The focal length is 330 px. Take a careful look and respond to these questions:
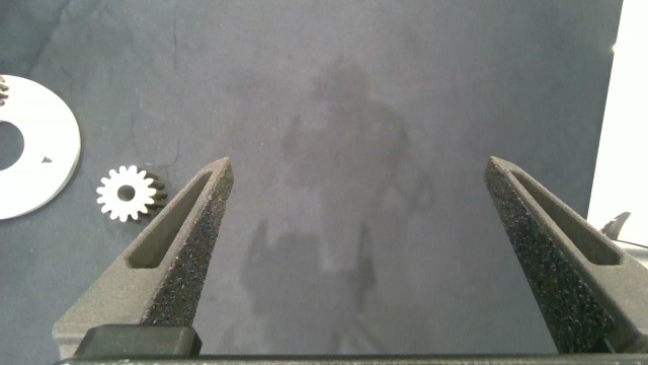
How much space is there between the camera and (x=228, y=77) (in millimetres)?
350

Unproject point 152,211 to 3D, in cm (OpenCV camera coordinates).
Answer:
(-16.9, 2.7, 31.4)

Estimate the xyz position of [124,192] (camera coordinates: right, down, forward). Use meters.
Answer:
(-0.190, 0.009, 0.304)

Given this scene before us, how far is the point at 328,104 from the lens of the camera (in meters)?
0.359

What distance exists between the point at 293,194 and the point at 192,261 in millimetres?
252

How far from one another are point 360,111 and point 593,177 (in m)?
0.287

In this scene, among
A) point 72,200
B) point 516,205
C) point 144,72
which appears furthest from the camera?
point 144,72

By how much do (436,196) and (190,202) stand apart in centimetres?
30.5

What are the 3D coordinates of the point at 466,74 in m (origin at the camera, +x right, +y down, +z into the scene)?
(0.160, -0.126, 0.382)

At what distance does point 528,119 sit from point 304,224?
0.288 meters

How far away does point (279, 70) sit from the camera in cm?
35.7

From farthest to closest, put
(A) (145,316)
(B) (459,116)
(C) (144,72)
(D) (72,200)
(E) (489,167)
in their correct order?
(B) (459,116)
(C) (144,72)
(D) (72,200)
(E) (489,167)
(A) (145,316)

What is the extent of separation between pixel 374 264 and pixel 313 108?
17.7 centimetres

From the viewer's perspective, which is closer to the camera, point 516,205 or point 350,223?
point 516,205

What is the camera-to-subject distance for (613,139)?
393 mm

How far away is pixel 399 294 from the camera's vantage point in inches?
13.45

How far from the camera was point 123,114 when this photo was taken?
1.093 ft

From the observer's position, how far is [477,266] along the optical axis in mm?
355

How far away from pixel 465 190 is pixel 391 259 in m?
0.113

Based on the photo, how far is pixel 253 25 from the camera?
361mm

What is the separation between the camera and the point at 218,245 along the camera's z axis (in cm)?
32.8

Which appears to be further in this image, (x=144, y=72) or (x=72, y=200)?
(x=144, y=72)

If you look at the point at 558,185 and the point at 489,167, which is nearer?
the point at 489,167
